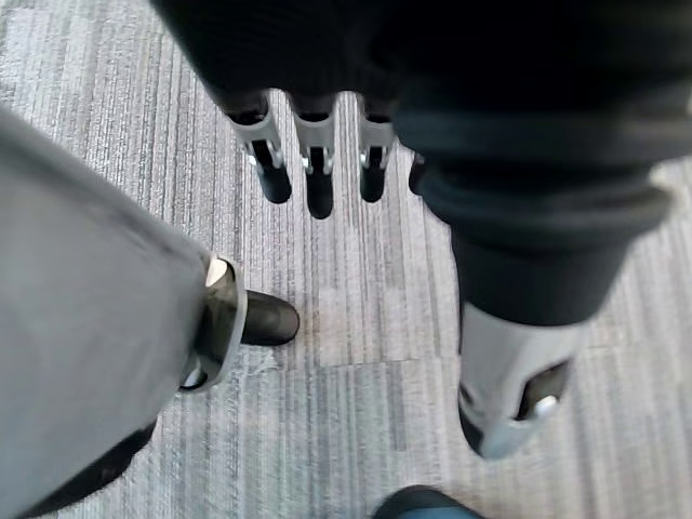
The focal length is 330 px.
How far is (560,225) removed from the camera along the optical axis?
44 millimetres

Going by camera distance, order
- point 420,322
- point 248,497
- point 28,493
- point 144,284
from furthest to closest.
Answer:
point 420,322
point 248,497
point 144,284
point 28,493

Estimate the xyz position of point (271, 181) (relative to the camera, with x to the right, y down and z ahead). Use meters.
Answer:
(-0.047, -0.048, 0.181)

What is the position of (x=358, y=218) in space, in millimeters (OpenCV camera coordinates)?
(3, -77, 507)

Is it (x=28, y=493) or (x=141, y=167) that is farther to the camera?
(x=141, y=167)

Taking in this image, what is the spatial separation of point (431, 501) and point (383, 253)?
1.115ft

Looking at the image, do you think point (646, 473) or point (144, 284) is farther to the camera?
point (646, 473)

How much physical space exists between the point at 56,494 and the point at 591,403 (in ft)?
2.303

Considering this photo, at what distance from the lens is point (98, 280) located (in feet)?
0.232

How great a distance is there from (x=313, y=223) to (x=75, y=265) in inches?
16.77

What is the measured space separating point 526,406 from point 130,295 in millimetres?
91

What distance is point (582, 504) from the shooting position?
518 mm

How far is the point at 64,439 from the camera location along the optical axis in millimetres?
63

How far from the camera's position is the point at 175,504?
37.7 centimetres

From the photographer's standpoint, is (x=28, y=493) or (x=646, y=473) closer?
(x=28, y=493)

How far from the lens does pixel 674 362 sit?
64.6 centimetres

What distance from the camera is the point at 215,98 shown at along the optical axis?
0.092 meters

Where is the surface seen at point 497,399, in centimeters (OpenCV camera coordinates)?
(2.8, 2.6, 6.4)

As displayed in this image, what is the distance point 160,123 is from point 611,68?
0.540 m

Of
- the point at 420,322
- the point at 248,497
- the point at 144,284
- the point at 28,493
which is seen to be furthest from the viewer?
the point at 420,322

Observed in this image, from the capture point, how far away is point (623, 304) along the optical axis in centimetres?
62.7

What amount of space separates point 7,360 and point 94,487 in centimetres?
4.3

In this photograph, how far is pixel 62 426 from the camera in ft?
0.204
